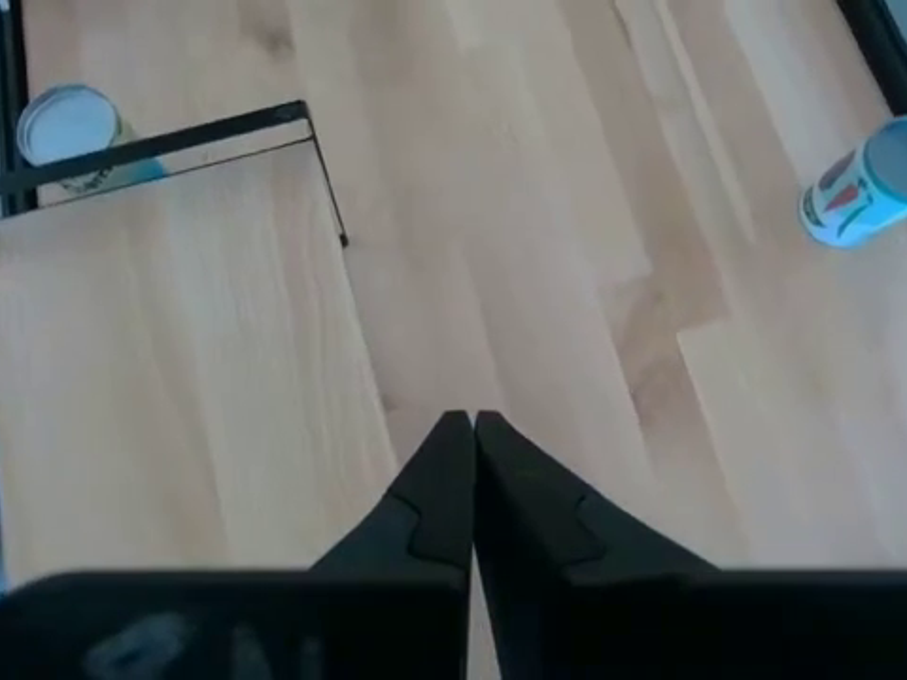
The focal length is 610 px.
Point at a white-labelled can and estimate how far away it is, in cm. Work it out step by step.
Location: (904, 170)
Edges: (859, 146), (899, 219)
Apparent span = sqrt((899 - 859)^2 + (219 - 146)^2) = 83 px
Actual span ≈ 5.8 cm
Distance from the camera = focal length * actual span / apparent span = 610 * 5.8 / 83 = 42.6 cm
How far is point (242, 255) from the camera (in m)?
0.33
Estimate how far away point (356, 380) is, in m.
0.32
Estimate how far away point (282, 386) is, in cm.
31.7
